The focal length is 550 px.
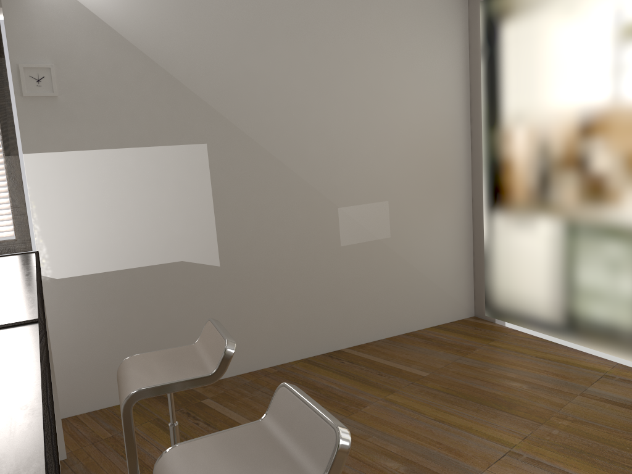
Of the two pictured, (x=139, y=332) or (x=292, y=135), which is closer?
(x=139, y=332)

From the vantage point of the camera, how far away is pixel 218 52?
3633 millimetres

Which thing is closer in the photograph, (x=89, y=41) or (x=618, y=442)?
(x=618, y=442)

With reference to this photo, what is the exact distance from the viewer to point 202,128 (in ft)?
11.9

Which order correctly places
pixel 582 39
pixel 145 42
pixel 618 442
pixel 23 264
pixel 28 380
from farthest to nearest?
pixel 582 39, pixel 145 42, pixel 618 442, pixel 23 264, pixel 28 380

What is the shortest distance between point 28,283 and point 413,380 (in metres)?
2.50

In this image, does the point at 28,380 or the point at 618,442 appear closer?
the point at 28,380

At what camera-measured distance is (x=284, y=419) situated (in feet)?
5.20

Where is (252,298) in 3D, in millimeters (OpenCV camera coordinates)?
(-454, 441, 3931)

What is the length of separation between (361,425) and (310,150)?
1956 millimetres

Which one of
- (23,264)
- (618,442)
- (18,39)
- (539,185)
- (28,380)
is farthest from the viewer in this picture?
(539,185)

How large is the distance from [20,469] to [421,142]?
408cm

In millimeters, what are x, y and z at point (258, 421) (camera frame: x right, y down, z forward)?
(-174, 563, 1666)

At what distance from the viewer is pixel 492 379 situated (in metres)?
3.59

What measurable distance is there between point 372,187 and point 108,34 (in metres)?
2.14

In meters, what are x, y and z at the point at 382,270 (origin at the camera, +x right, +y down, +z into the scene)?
(0.54, 0.27, 4.42)

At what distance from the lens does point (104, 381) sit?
139 inches

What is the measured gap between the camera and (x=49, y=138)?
10.6 ft

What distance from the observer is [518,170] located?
426cm

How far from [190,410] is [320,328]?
47.0 inches

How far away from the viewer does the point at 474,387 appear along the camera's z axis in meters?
3.50

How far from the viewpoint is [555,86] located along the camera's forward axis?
3.88 m

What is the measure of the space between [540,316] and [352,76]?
2.35 metres
